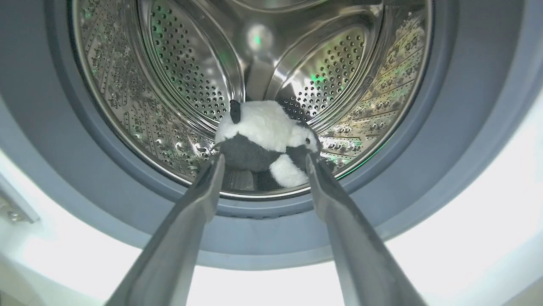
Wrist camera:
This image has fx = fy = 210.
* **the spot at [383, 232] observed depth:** 17.3 centimetres.
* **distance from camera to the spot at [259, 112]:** 38.8 centimetres.
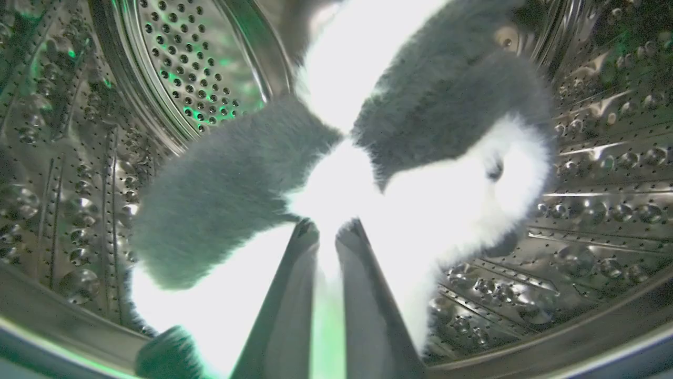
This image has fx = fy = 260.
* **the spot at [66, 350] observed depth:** 10.5 centimetres.
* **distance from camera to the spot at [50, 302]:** 11.2 centimetres.
